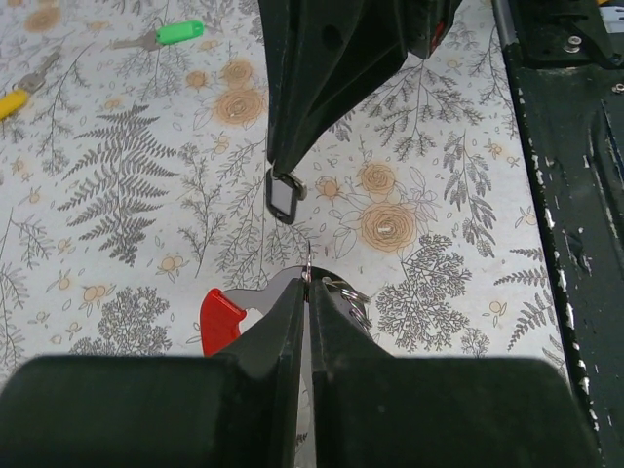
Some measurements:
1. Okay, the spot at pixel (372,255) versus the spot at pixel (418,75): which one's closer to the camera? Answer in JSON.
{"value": "spot at pixel (372,255)"}
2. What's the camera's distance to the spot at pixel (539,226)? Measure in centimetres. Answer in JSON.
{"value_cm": 27.0}
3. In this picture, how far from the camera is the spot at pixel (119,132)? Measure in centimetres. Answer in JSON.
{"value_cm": 33.3}
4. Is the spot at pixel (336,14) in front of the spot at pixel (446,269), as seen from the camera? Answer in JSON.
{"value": true}
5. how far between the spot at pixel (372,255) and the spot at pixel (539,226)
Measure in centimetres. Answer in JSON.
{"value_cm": 12.2}
